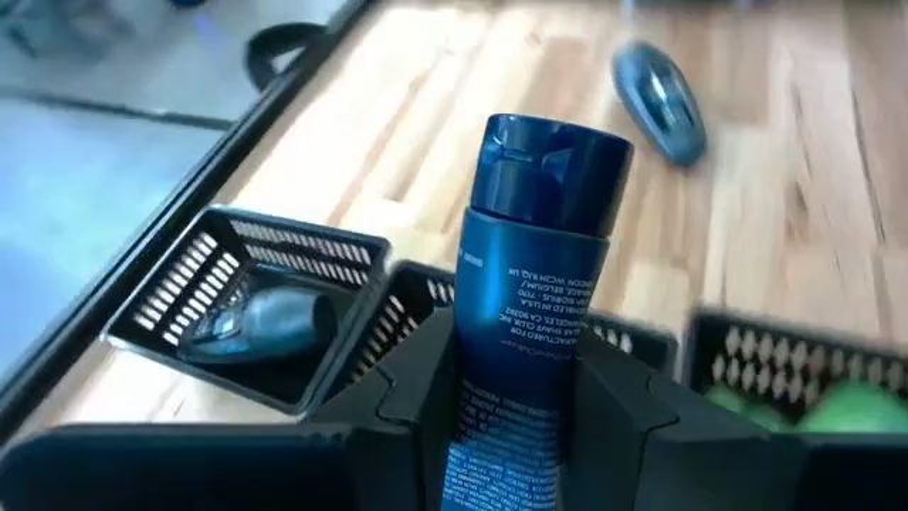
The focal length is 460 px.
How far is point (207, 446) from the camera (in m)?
0.034
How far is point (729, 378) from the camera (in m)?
0.232
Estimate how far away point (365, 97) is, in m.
0.484
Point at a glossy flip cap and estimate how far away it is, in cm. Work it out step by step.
Location: (554, 163)
Opposite edges: (480, 159), (621, 189)
Size in pixels = √((621 − 480)² + (189 − 159)²) = 144 px
Physical size ≈ 2.5 cm
Depth = focal length × physical size / size in pixels = 460 × 2.5 / 144 = 8.0 cm
